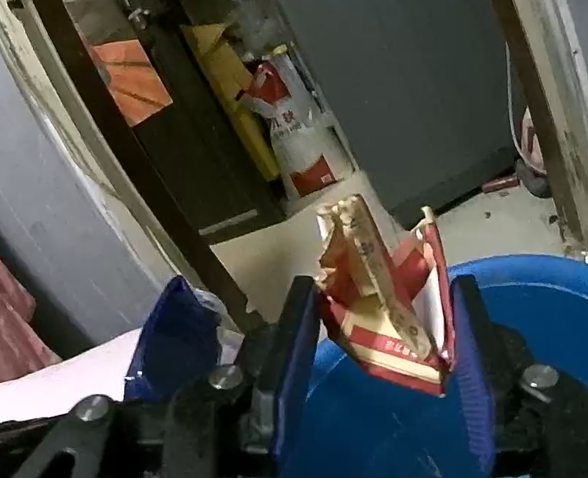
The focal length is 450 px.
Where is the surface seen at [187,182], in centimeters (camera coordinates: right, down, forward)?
(-37.6, -18.8, 154.5)

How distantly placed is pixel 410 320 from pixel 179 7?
1.607 metres

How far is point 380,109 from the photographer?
953 millimetres

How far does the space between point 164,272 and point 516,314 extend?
58.5 centimetres

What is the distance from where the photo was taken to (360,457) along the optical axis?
347mm

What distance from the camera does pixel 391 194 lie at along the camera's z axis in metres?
1.071

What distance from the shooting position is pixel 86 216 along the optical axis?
68.8 centimetres

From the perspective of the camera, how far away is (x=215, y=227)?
64.73 inches

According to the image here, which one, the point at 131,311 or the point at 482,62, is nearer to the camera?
the point at 131,311

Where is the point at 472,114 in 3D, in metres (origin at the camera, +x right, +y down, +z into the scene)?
(0.407, -0.285, 0.958)

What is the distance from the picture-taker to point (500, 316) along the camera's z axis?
30.8cm

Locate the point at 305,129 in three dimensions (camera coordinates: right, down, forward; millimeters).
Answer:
(34, -372, 1516)

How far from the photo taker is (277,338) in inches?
3.86

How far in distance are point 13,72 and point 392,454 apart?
70.5cm

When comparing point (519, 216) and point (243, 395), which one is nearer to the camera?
point (243, 395)

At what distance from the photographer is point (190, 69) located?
1339mm

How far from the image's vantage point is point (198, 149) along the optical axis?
1.475m

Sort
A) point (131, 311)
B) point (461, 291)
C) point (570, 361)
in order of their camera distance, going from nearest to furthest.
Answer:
point (461, 291)
point (570, 361)
point (131, 311)

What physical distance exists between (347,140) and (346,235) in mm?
914

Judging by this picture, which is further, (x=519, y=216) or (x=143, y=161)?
(x=519, y=216)

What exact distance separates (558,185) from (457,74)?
0.347 m

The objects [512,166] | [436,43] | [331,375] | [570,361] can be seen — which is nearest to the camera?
[570,361]

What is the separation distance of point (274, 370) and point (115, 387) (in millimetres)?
215
